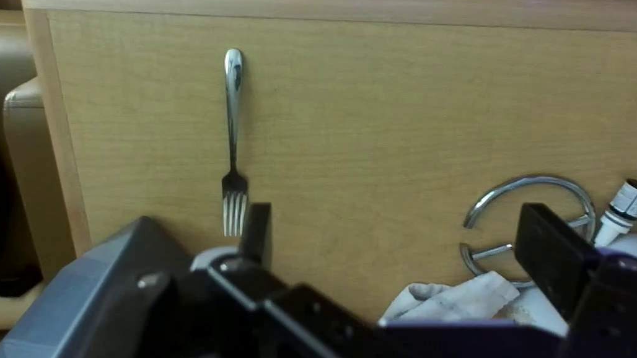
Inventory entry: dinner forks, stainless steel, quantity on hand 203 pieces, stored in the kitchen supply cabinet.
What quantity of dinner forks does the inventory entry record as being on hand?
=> The inventory entry records 203 pieces on hand.
What depth would a depth sensor at the camera report for the spot at 513,7? Give it in cm. A rough figure will do. Reply in plain English.
=> The distance from the camera to the spot at 513,7 is 37 cm.
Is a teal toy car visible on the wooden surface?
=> No, none is visible.
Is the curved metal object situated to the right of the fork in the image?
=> Yes, the curved metal object is situated to the right of the fork.
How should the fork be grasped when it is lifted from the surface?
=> By the handle, avoiding the tines.
What's the depth to the crumpled whitish cloth seen at 458,301? Give it in cm. A rough figure will do. Reply in plain English.
=> From the viewpoint of this photo, the crumpled whitish cloth seen at 458,301 is 49 cm away.
